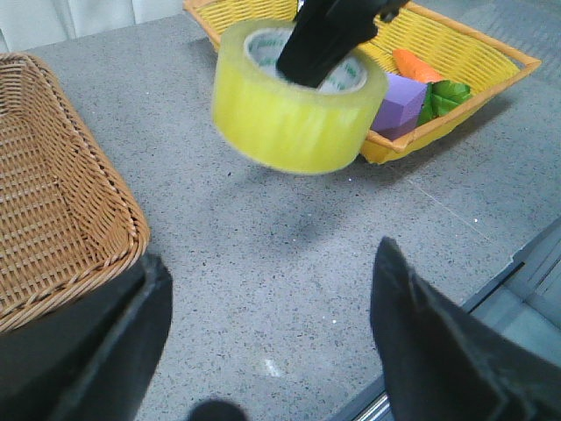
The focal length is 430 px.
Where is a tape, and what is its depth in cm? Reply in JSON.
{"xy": [293, 127], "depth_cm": 24.6}
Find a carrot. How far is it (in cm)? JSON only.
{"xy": [412, 67], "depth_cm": 55.9}
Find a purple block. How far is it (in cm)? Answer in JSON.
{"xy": [401, 104], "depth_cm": 42.7}
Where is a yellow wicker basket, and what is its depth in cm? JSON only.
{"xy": [470, 57], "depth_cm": 57.4}
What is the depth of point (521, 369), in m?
0.068
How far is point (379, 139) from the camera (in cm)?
39.0
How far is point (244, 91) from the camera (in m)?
0.244
